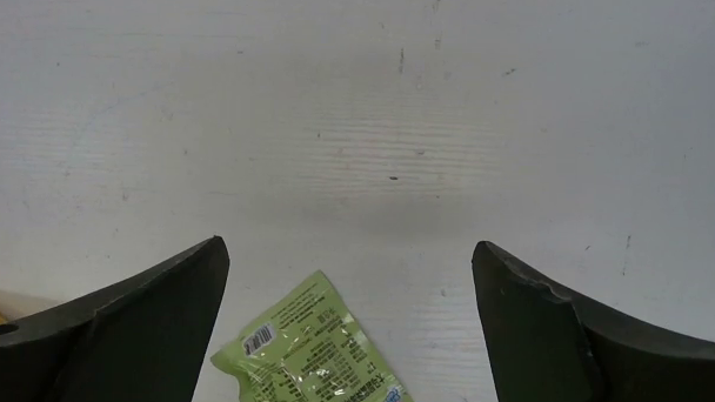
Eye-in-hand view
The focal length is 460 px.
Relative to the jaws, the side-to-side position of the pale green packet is 20 mm to the left.
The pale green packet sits 268 mm from the camera.
